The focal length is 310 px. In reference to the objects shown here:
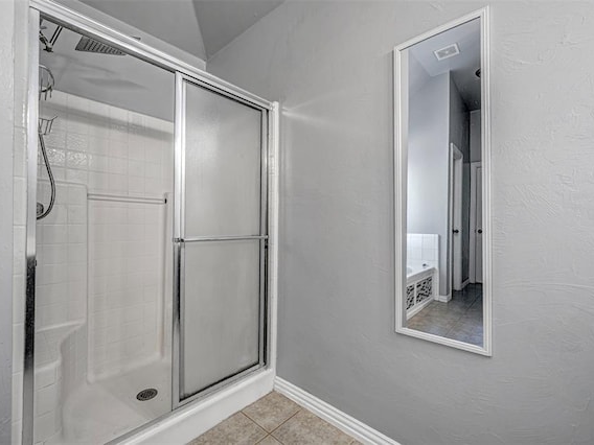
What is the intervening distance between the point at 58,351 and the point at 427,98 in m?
2.22

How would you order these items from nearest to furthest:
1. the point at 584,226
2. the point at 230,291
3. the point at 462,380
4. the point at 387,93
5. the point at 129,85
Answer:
the point at 584,226
the point at 462,380
the point at 387,93
the point at 230,291
the point at 129,85

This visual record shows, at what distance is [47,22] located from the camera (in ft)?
3.77

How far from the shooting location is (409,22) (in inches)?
53.5

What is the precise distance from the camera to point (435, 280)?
132 cm

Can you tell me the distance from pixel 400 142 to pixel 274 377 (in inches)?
59.9

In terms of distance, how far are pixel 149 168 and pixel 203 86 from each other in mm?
910

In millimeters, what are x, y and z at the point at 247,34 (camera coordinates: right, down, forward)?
(-349, -1309, 2137)

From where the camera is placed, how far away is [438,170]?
1.32 m

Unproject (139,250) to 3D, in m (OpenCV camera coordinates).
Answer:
(-1.10, 0.19, 2.11)

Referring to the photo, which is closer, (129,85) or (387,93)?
(387,93)

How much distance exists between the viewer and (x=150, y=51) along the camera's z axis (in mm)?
1289

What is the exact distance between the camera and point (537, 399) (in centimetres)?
104

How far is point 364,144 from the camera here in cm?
151

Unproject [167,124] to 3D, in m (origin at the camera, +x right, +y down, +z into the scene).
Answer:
(-0.96, -0.72, 2.24)

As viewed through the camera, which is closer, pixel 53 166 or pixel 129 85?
pixel 53 166

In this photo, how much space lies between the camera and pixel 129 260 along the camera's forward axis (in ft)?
6.76

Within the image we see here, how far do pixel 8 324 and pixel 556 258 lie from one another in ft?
5.21

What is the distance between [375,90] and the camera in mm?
1470

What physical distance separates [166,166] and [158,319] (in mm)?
1107

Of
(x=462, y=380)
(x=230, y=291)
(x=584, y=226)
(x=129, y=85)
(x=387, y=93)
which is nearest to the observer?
(x=584, y=226)

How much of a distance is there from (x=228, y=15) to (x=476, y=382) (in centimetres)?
248

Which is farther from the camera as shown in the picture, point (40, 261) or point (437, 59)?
point (40, 261)
